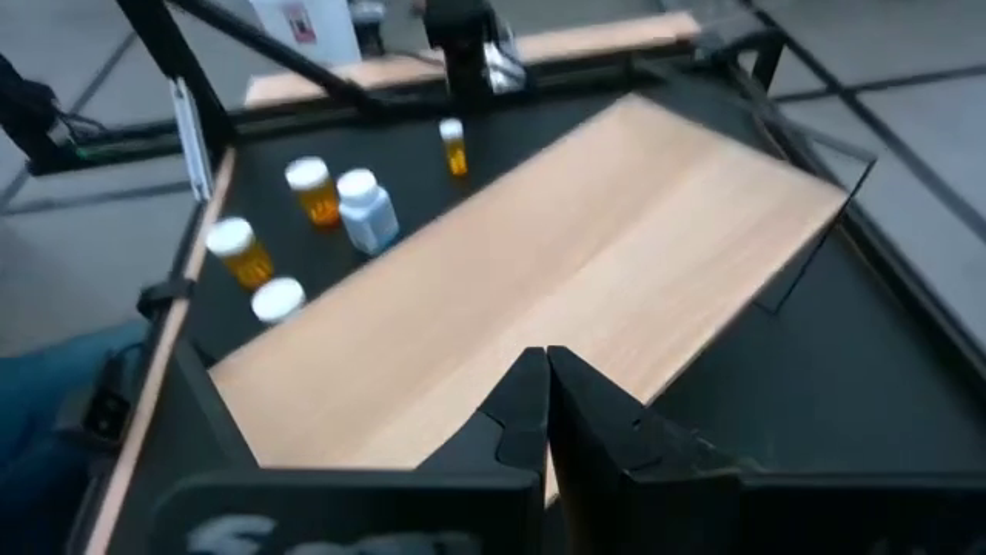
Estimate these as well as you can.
> Is your hand currently to the right of the white-capped bottle located at (367, 215)? Format: JSON
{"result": true}
> Moving the gripper left: does that take it away from the white cap located at (279, 298)? Format: JSON
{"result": false}
